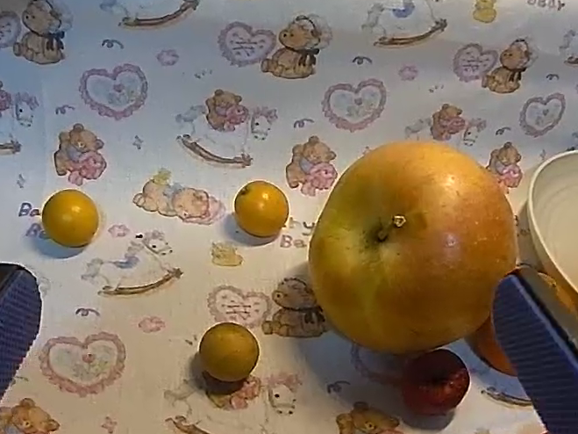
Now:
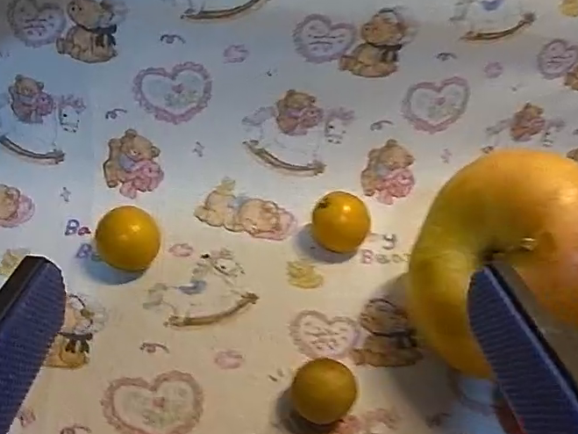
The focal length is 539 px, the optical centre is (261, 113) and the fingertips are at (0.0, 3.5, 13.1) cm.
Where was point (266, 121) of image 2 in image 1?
[197, 118]
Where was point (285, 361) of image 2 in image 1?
[200, 328]
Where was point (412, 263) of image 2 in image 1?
[313, 242]
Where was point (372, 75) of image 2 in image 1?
[292, 77]
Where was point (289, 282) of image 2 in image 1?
[211, 261]
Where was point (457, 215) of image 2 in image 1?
[348, 198]
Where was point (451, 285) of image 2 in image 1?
[342, 262]
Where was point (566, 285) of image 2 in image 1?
[436, 260]
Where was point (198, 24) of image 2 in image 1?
[134, 30]
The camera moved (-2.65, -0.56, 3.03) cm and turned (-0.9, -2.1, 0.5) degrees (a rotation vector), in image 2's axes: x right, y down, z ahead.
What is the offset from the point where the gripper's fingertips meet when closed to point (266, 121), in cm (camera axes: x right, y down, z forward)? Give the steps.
Match in image 1: (197, 118)
Lens distortion: small
Corrected for the turn = (197, 118) rotated by (0.9, 2.1, -0.5) degrees = (217, 110)
Parallax in x = 217 - 266 = -49 px
Pixels from centre = 217 - 261 = -44 px
Depth = (focal length * move right - pixels from centre * move ahead) / parallax = (539 * (-2.65) - (-44) * 3.03) / (-49) = (-1428.35 - (-133.32)) / (-49) = -1295.03 / (-49) = 26.4 cm
Right of the camera = (x - centre x) * depth / focal length = (266 - 261) * 26.4 / 539 = 0.2 cm
Down from the camera = (y - centre y) * depth / focal length = (121 - 113) * 26.4 / 539 = 0.4 cm
Offset = (right, down, depth) - fingertips = (0.2, 0.4, 26.4) - (0.0, 3.5, 13.1) = (0.2, -3.1, 13.3) cm
Is that point where the fingertips would close? no
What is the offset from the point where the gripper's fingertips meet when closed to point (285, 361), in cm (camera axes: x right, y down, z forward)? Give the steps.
Match in image 1: (200, 328)
Lens distortion: too large to triangulate
Depth by eye ≈ 19.4 cm
Right of the camera ≈ 0.9 cm
Down from the camera ≈ 9.7 cm
Offset = (right, down, depth) - fingertips = (0.9, 9.7, 19.4) - (0.0, 3.5, 13.1) = (0.9, 6.2, 6.3) cm
Is that point where the fingertips would close? no
